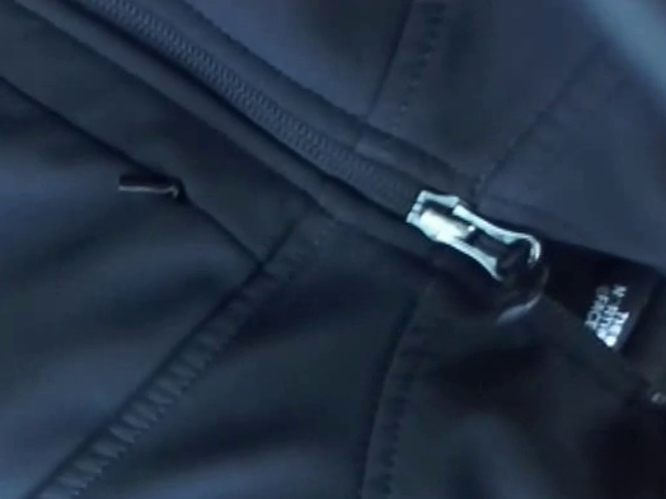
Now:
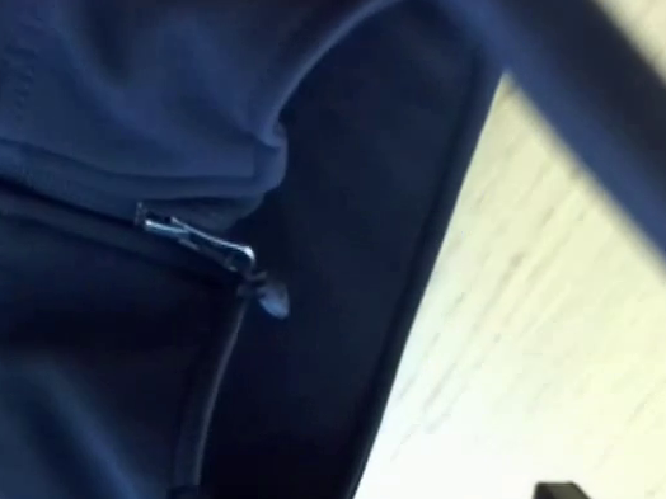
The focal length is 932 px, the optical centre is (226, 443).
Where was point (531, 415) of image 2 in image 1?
out of view
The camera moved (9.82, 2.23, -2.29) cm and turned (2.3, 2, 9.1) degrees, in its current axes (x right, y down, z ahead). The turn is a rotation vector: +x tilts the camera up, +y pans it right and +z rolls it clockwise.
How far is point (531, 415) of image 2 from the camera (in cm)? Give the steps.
Match in image 1: out of view, so can't triangulate
Estimated depth ≈ 26.3 cm
